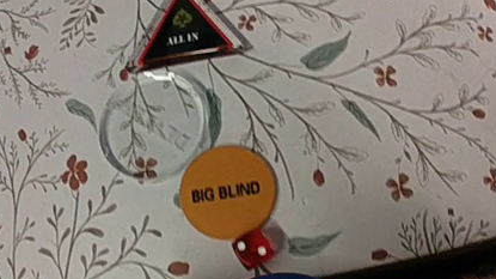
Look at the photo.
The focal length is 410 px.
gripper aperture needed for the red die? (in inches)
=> 0.7 in
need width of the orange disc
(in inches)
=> 2.0 in
